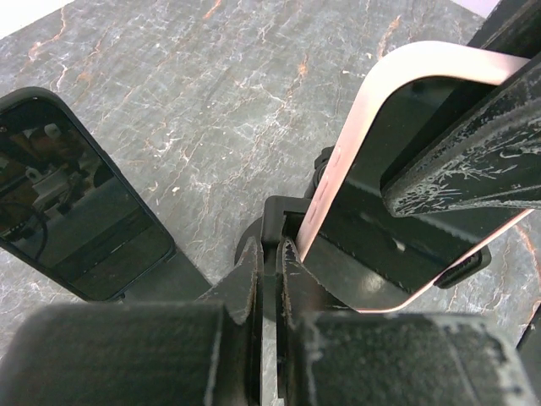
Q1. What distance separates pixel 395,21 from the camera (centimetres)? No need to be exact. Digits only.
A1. 48

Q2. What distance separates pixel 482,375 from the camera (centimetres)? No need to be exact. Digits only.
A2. 3

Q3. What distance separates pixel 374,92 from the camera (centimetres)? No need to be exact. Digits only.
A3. 8

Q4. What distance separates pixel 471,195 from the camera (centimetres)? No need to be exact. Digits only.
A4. 10

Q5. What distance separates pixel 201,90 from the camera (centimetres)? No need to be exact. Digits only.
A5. 42

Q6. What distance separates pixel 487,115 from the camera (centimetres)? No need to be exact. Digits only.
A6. 8

